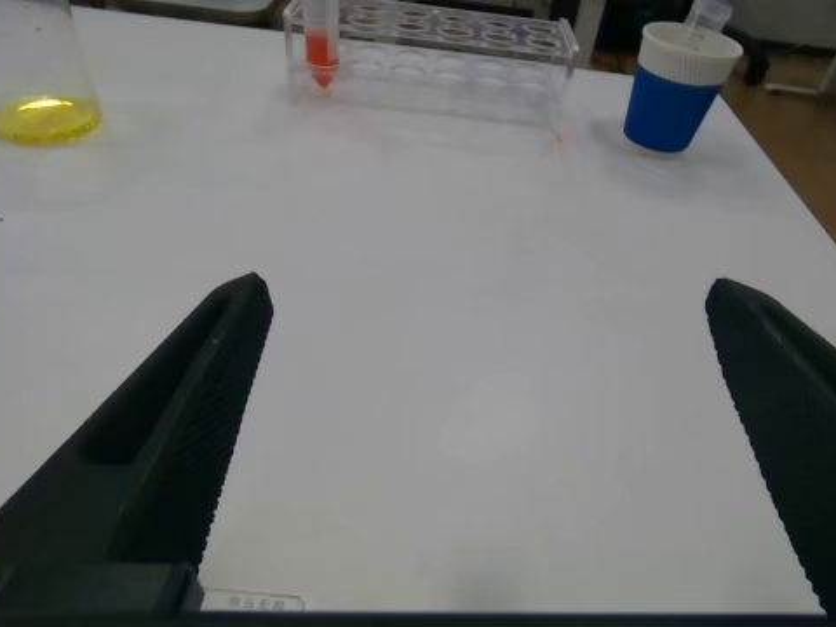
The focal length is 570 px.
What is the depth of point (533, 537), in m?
0.23
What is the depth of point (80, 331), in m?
0.28
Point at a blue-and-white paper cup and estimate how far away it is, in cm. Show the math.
Position in the image: (685, 61)
Edge pixels: (666, 152), (694, 34)
Size in pixels = sqrt((694 - 666)^2 + (152 - 34)^2) = 121 px
Real size ≈ 9.5 cm
Distance from the camera = focal length * real size / size in pixels = 570 * 9.5 / 121 = 44.8 cm
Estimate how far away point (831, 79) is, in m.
2.66
